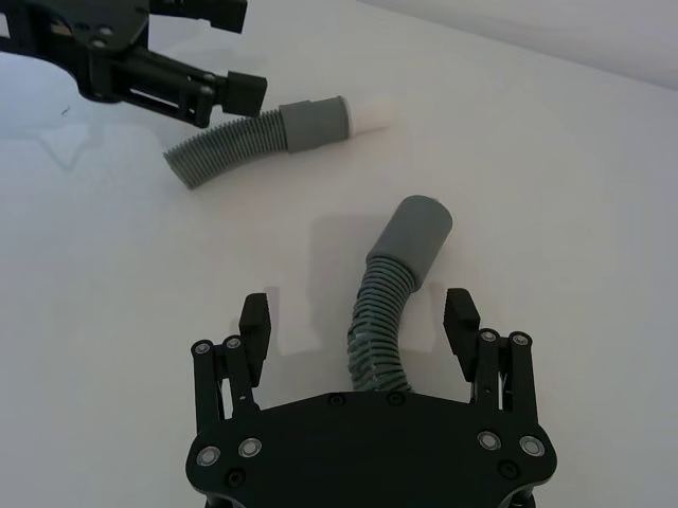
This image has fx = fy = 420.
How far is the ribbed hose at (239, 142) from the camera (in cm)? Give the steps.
Real size ≈ 6.8 cm
Edges: (172, 170), (283, 125)
Size in pixels = √((283 − 172)² + (170 − 125)²) = 120 px
Depth = focal length × real size / size in pixels = 420 × 6.8 / 120 = 23.8 cm
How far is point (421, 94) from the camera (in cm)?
27.6
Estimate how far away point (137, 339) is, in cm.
20.1
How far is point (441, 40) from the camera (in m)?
0.305
